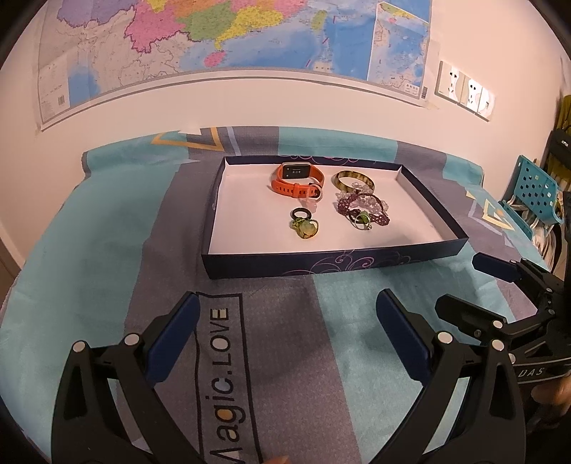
Which of the white floor at x=342, y=236 and the spot at pixel x=336, y=73 is the camera farther from?
Answer:
The spot at pixel x=336, y=73.
Which of the spot at pixel x=282, y=172 and the teal-and-grey patterned cloth at x=106, y=257 is the camera farther from?
Answer:
The spot at pixel x=282, y=172.
Which of the spot at pixel x=338, y=391 and the spot at pixel x=283, y=320 is the camera farther from?
Answer:
The spot at pixel x=283, y=320.
Which of the spot at pixel x=282, y=142 and the spot at pixel x=251, y=223 is the camera farther from?
Answer:
The spot at pixel x=282, y=142.
